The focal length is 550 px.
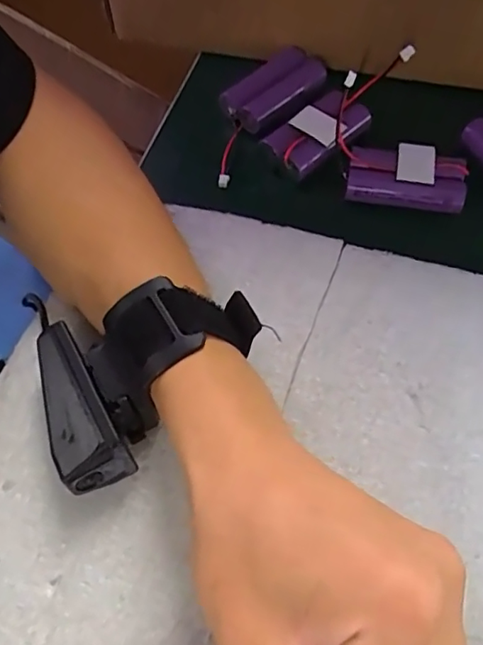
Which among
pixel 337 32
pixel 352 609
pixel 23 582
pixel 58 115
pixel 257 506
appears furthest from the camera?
pixel 337 32

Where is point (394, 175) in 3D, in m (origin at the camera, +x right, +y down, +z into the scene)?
(0.087, -0.084, 0.318)

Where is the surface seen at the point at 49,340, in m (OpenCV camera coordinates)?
(-0.084, 0.008, 0.241)

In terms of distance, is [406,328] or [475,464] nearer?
[475,464]

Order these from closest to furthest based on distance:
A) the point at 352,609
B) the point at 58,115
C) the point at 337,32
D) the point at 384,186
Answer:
the point at 352,609 < the point at 58,115 < the point at 384,186 < the point at 337,32

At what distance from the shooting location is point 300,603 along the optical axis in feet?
0.505

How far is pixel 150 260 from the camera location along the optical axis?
23.6cm

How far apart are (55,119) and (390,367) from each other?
0.203 meters

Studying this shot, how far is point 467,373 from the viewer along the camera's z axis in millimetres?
264

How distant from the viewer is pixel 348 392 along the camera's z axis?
0.260 m

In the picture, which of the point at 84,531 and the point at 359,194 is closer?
the point at 84,531

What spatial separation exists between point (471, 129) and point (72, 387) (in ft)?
0.907

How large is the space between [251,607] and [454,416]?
0.455 ft

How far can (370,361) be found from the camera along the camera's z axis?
0.880 ft

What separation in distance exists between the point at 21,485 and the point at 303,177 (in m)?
0.226

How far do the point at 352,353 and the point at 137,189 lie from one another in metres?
0.130

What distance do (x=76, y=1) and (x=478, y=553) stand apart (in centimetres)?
84.4

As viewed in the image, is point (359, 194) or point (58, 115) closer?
point (58, 115)

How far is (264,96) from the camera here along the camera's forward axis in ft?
1.156

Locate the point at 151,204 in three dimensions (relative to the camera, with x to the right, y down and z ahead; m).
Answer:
(-0.043, -0.056, 0.263)

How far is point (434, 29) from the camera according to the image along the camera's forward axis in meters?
0.360

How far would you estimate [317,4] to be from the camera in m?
0.378

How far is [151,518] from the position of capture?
0.770 feet
